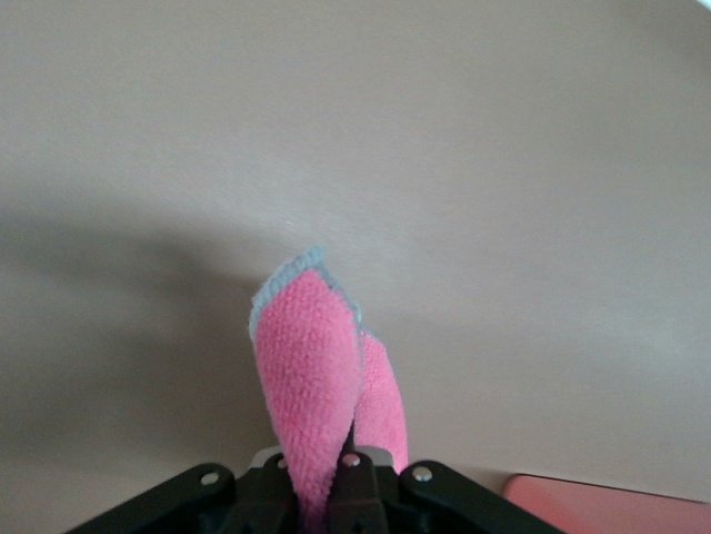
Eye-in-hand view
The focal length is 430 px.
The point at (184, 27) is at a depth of 23.6 centimetres.
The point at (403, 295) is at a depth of 28.4 centimetres.
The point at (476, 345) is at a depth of 30.1 centimetres.
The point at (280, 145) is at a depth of 25.5 centimetres.
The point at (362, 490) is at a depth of 10.2 centimetres.
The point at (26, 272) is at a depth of 22.3 centimetres.
